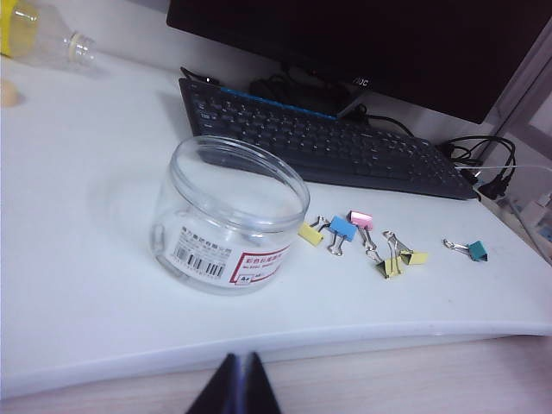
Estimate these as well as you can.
fingertip distance (the box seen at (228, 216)): 136 mm
the yellow clips along-axis offset from the jaw tips: 228 mm
the yellow clips lateral offset from jaws: 107 mm to the right
